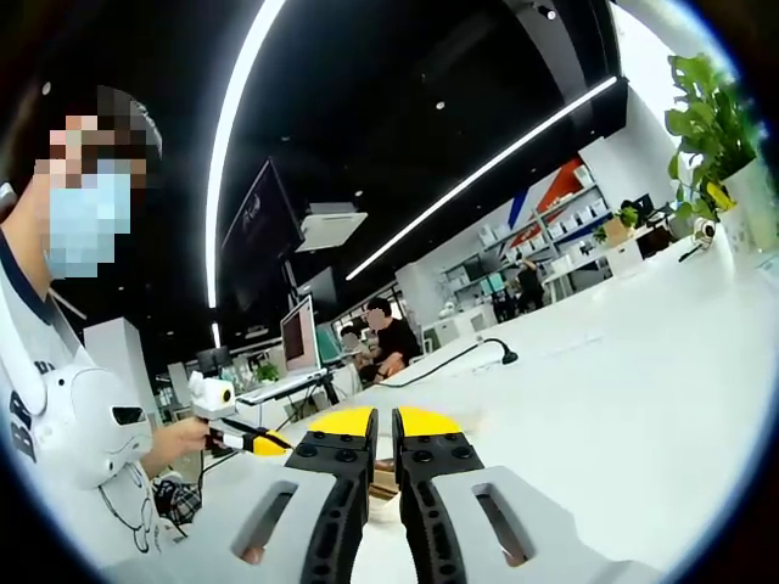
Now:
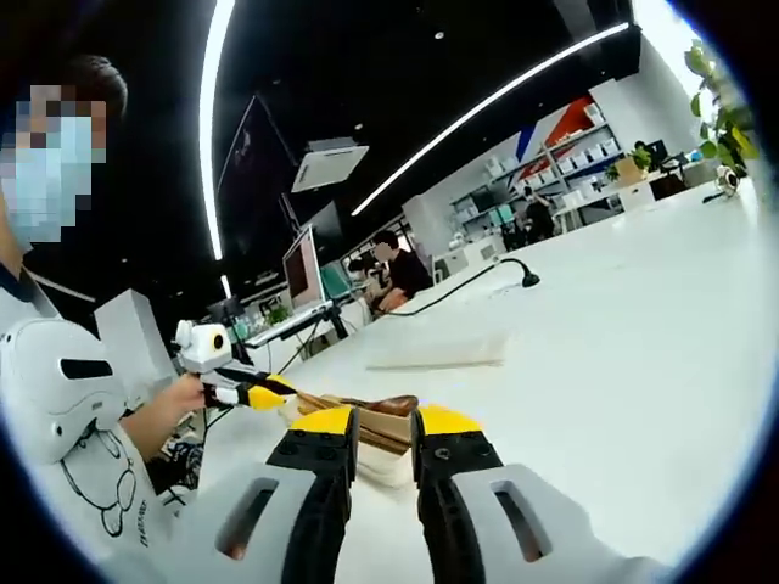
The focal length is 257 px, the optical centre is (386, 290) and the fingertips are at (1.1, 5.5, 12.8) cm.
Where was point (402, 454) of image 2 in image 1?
[391, 498]
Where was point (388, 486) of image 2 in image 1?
[384, 521]
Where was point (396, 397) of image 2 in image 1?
[385, 458]
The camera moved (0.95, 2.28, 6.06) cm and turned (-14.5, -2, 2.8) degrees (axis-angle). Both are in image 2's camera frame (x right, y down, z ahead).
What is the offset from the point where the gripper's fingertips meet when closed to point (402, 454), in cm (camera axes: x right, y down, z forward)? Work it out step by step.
Match in image 1: (391, 498)
Lens distortion: too large to triangulate
Depth ≈ 16.2 cm
Right of the camera ≈ 1.1 cm
Down from the camera ≈ 12.1 cm
From the fingertips = (right, down, depth) − fingertips = (1.1, 12.1, 16.2) − (1.1, 5.5, 12.8) = (0.0, 6.6, 3.4) cm
If I closed now, would that point be between the fingertips? no
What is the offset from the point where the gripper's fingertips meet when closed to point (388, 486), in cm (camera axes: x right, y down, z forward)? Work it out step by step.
Match in image 1: (384, 521)
Lens distortion: too large to triangulate
Depth ≈ 13.6 cm
Right of the camera ≈ 0.1 cm
Down from the camera ≈ 13.1 cm
From the fingertips = (right, down, depth) − fingertips = (0.1, 13.1, 13.6) − (1.1, 5.5, 12.8) = (-1.0, 7.6, 0.8) cm
If I closed now, would that point be between the fingertips? no
